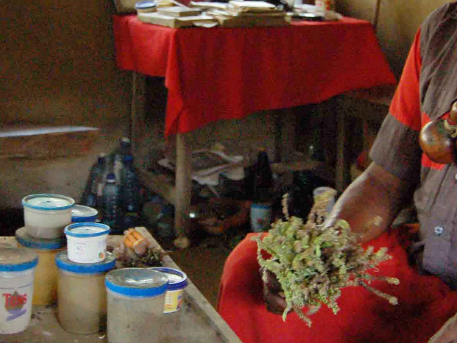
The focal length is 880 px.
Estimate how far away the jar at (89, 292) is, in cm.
124.3
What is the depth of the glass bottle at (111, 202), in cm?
312.0
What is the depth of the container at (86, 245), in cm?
123.3
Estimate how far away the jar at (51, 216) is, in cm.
135.9
